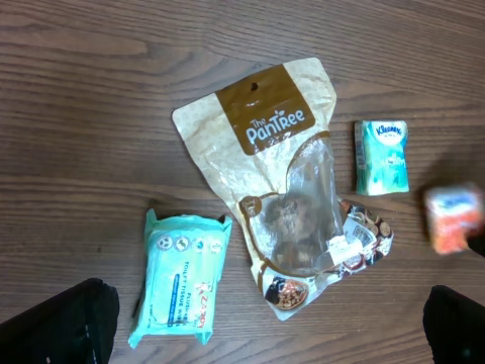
(1) If the arm picks up objects in order from the left of the image to the right, which does it grab first, the packet at column 380, row 135 or the teal wipes pack at column 187, row 239?
Solution: the teal wipes pack
(2) If this image were a map with north pointing up, which of the packet at column 380, row 135 or the teal wipes pack at column 187, row 239 would lie further north?
Solution: the packet
(3) If someone said the camera shows the teal wipes pack at column 187, row 239 on the gripper's left, would you disagree or agree?
Solution: agree
(4) Trimming the picture strip by strip from its top, does the packet at column 380, row 135 survive longer than the teal wipes pack at column 187, row 239?
Solution: no
(5) Going by the picture, should the packet at column 380, row 135 be shifted right or left to make it less off-centre?
Solution: left
